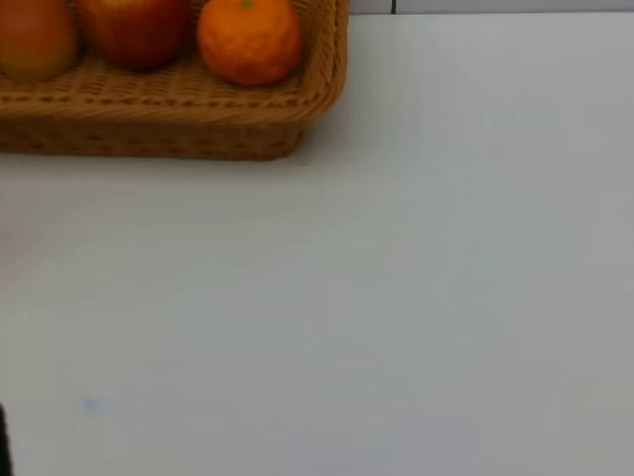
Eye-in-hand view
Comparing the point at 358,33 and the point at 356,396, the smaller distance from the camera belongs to the point at 356,396.
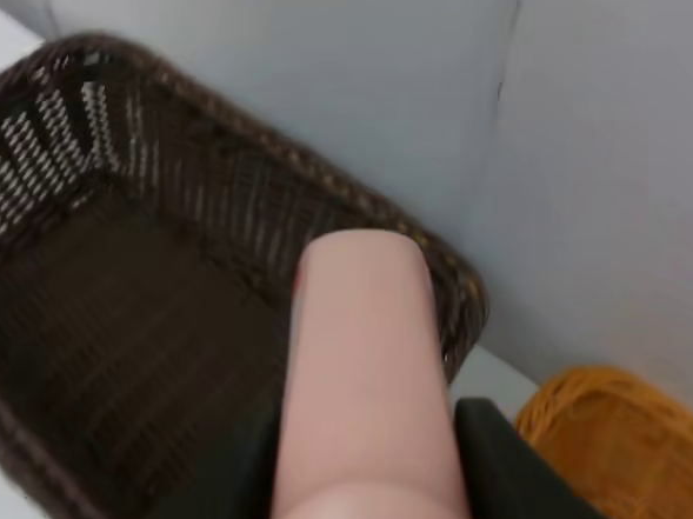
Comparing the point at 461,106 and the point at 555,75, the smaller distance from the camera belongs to the point at 555,75.
